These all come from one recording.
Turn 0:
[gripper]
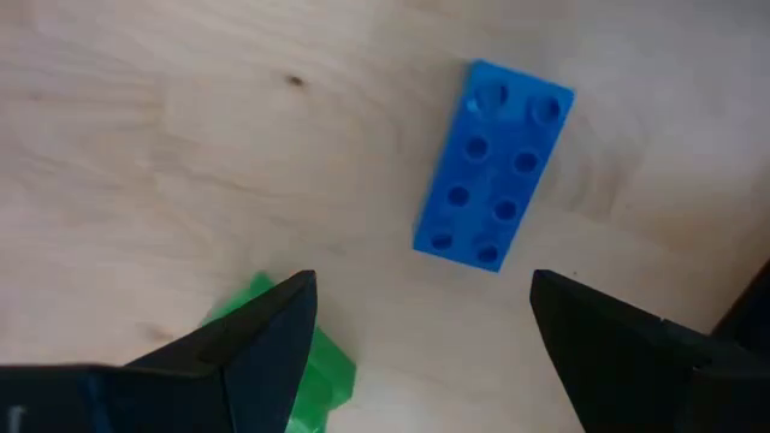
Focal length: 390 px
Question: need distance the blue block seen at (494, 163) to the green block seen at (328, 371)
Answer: ~106 mm

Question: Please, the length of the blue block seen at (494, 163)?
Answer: ~61 mm

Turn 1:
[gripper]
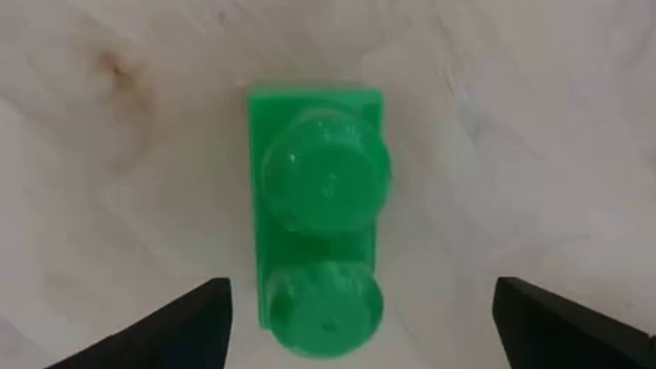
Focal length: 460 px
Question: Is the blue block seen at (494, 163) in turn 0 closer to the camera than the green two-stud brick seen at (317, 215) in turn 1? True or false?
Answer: false

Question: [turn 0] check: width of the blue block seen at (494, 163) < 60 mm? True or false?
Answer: true

